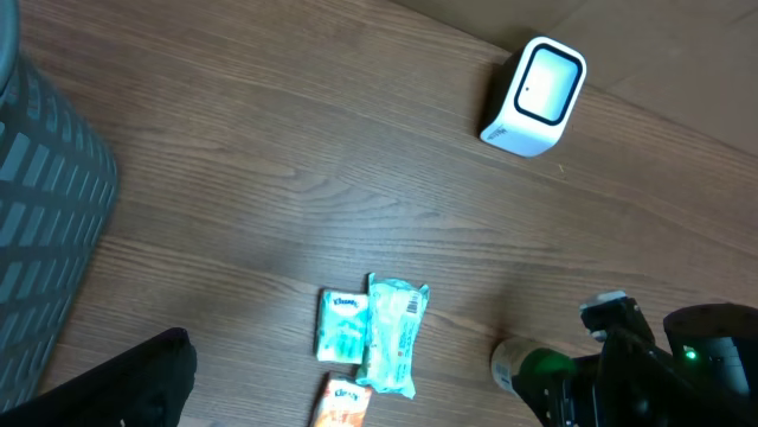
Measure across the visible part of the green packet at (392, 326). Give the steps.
Actual size ≈ 12.4 cm
Edges: (383, 391), (399, 280)
Size in pixels = √((399 - 383)² + (391 - 280)²) = 112 px
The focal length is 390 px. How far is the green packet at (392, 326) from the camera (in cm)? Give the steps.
Depth = focal length × actual size / size in pixels = 390 × 12.4 / 112 = 43.2 cm
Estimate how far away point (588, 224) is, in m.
0.55
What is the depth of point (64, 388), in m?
0.06
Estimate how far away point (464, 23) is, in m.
0.51
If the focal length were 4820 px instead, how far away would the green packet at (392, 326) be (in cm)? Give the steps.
Depth = focal length × actual size / size in pixels = 4820 × 12.4 / 112 = 533.6 cm
